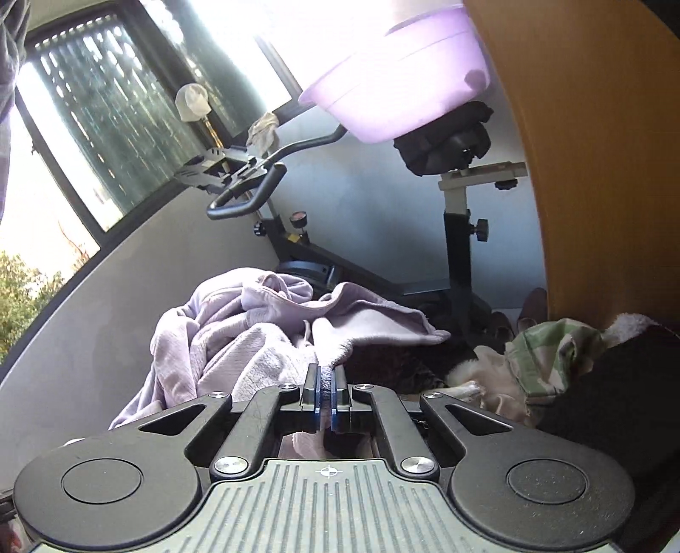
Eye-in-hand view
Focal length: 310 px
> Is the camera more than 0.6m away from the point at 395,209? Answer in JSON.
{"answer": true}
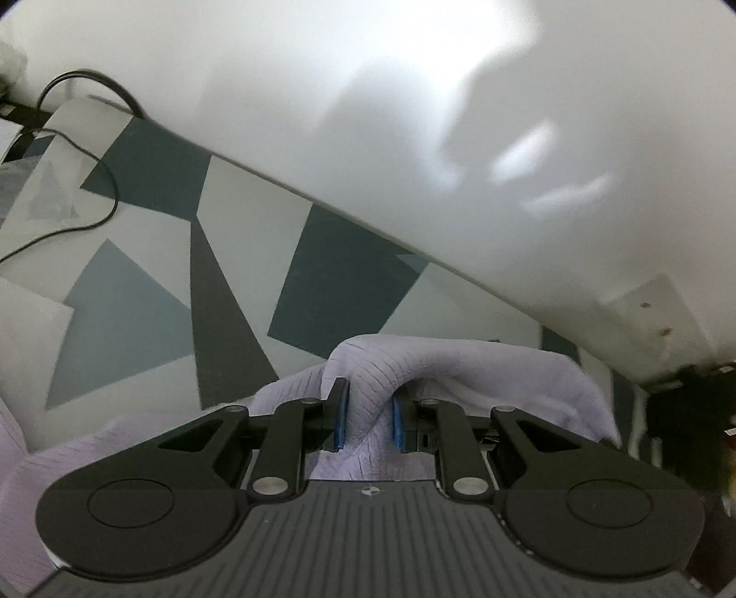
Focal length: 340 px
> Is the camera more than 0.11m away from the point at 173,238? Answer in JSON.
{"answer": true}
